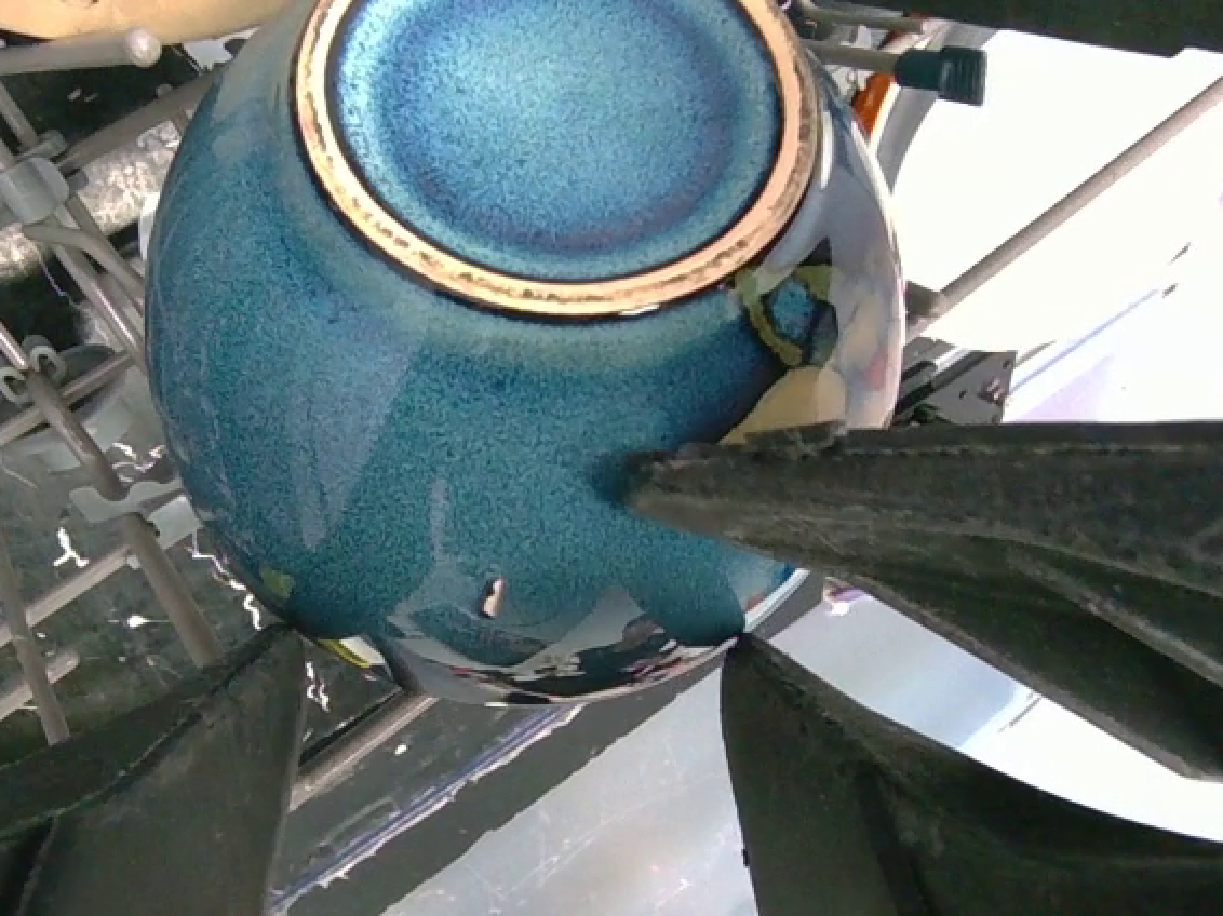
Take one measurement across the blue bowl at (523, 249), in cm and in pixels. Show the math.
Physical size ≈ 9.6 cm
Edge pixels: (150, 351), (899, 351)
Size in the image = 899 - 150 = 749 px
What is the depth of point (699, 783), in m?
0.594
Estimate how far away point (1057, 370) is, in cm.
60.4
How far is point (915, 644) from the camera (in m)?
0.693
